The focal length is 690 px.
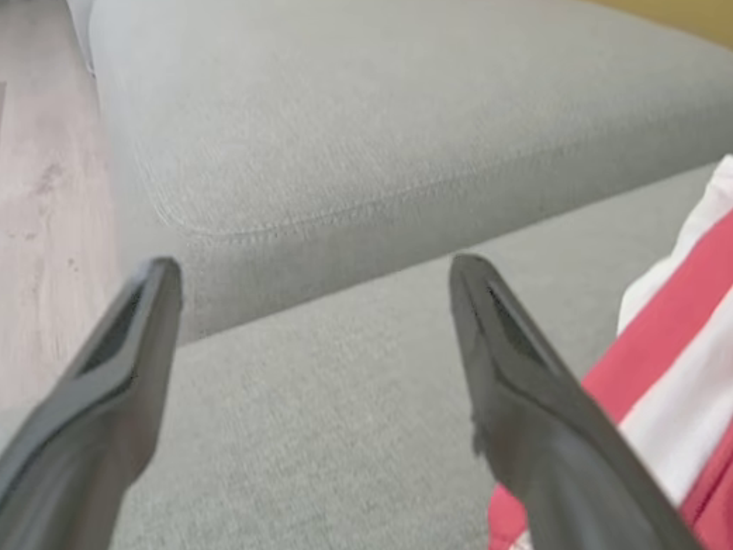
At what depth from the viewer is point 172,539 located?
213 millimetres

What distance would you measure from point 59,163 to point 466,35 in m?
1.04

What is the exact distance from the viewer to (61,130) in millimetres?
1538

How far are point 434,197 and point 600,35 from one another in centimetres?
28.1

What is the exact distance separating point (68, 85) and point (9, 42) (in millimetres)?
721

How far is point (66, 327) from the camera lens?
0.92 metres

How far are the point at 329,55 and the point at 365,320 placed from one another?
1.281 feet

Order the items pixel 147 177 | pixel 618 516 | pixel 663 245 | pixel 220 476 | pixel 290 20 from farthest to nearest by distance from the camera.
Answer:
1. pixel 290 20
2. pixel 147 177
3. pixel 663 245
4. pixel 220 476
5. pixel 618 516

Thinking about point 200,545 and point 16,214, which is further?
point 16,214

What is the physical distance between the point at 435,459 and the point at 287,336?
10.4 centimetres

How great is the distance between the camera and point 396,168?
48.6 cm

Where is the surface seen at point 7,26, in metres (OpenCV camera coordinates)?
(-1.410, -0.979, 2.527)

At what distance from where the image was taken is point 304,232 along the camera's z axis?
45.6 cm

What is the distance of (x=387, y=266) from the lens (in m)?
0.47

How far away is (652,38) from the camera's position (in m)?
0.63

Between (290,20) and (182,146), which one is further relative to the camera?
(290,20)

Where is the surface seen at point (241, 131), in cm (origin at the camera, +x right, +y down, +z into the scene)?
(-9.8, -11.3, 52.9)

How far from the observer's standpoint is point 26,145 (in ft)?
4.82

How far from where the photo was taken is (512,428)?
8.0cm

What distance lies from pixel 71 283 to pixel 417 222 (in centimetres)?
72.1

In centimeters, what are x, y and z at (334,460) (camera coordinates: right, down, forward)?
(-1.1, 6.1, 23.2)

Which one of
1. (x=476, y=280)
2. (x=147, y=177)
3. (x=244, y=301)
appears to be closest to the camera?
(x=476, y=280)

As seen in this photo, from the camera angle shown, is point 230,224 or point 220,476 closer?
point 220,476
